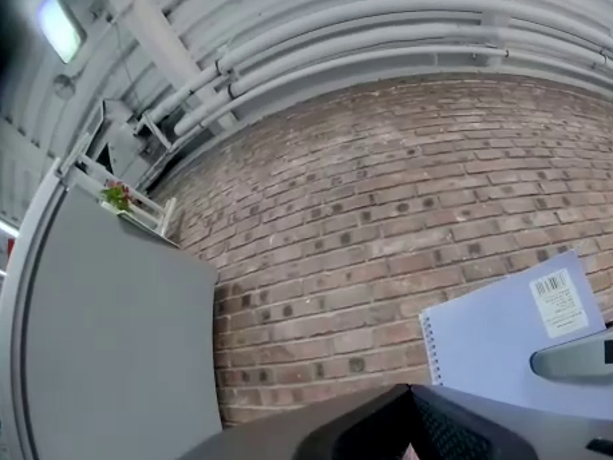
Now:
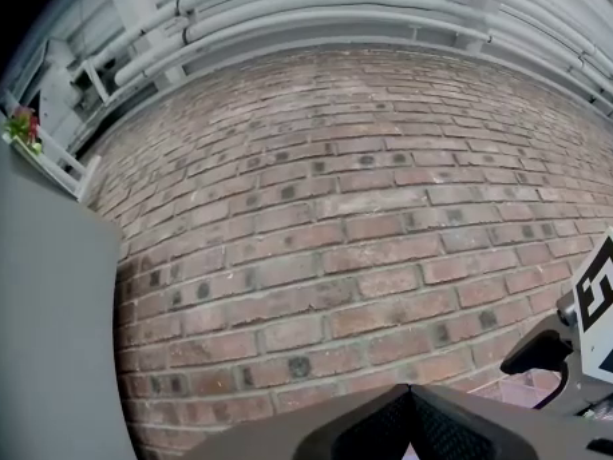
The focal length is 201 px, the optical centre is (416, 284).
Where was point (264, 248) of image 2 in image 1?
[331, 281]
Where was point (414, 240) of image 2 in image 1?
[440, 272]
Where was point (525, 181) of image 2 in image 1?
[544, 206]
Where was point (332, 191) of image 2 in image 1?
[378, 236]
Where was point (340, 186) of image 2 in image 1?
[383, 232]
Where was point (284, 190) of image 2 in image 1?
[342, 236]
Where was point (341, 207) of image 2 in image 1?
[385, 249]
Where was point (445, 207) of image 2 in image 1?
[466, 242]
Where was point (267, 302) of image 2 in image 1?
[335, 320]
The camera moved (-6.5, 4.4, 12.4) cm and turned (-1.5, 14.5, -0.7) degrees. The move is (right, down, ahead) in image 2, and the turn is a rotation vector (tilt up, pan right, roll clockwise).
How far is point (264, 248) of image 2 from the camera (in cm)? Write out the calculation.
Match in image 1: (331, 281)
Lens distortion: too large to triangulate
Estimated depth ≈ 33.5 cm
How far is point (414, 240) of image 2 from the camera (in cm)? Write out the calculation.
Match in image 1: (440, 272)
Lens distortion: small
Corrected for the turn = (440, 272) rotated by (1.5, -14.5, 0.7) degrees = (389, 267)
Shift in y = 267 - 240 = 27 px
Pixels from centre = 267 - 284 = -17 px
Depth = (focal length · move down - pixels from centre · move ahead) / shift = (201 · 4.4 - (-17) · 12.4) / 27 = (884.4 - (-210.8)) / 27 = 1095.2 / 27 = 40.6 cm
